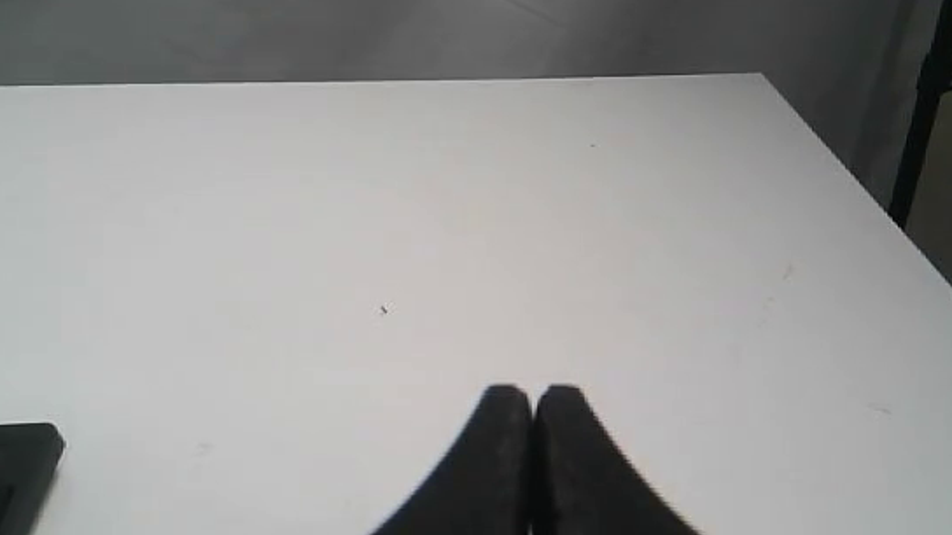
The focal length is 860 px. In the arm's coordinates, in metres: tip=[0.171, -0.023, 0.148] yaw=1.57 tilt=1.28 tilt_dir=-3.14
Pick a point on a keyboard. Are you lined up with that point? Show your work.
Keyboard: pixel (7, 457)
Going straight down, the gripper lands: below the picture
Offset right in the picture ≈ -0.176 m
Offset up in the picture ≈ 0.124 m
Picture right, in the arm's axes = (cos(yaw), sin(yaw)) = (cos(1.57), sin(1.57)) = (0.001, 1.000)
Picture up, in the arm's axes = (-sin(yaw), cos(yaw)) = (-1.000, 0.001)
Move = offset right · picture right + offset up · picture up = -0.176 · (0.001, 1.000) + 0.124 · (-1.000, 0.001) = (-0.124, -0.176) m
Target = tip + move = (0.171, -0.023) + (-0.124, -0.176) = (0.047, -0.199) m
Distance to move = √((-0.124)² + (-0.176)²) = 0.215 m
Lined up (within 0.02 m)? 0.215 ≥ 0.02, so no
